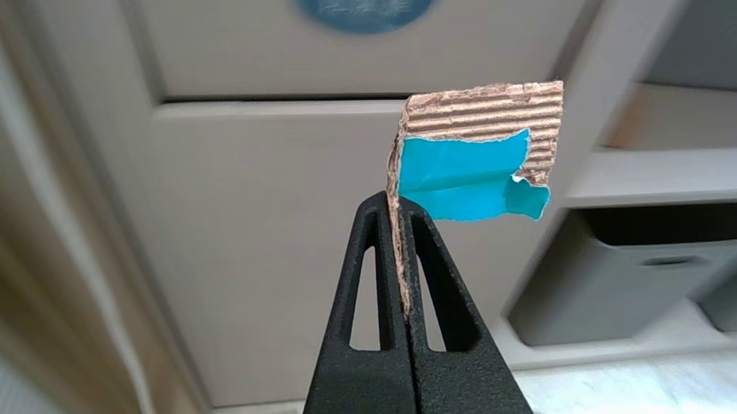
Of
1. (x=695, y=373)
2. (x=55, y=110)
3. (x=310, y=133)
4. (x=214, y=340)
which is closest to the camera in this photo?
(x=55, y=110)

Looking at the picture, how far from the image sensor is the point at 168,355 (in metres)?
0.51

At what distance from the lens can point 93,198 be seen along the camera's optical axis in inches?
13.40

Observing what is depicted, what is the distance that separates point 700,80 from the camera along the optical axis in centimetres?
60.5

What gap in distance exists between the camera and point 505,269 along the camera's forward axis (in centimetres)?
50.4

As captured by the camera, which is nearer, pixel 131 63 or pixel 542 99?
pixel 542 99

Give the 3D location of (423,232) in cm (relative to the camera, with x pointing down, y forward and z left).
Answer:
(0.7, 12.3, -1.4)

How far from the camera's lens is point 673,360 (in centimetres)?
83.8

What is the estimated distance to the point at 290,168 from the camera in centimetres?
38.5

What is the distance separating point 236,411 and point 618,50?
0.70m

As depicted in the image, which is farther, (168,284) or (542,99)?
(168,284)

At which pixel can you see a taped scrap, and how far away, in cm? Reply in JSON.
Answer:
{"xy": [479, 154], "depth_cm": 14.4}

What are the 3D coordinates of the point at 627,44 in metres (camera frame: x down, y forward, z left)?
(-0.111, 0.327, -0.177)

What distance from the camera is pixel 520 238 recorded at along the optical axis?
467mm

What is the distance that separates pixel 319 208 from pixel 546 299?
44.3 cm

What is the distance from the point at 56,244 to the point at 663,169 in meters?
0.57

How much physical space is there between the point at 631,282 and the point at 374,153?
1.508 ft

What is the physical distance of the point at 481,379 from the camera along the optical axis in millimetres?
78
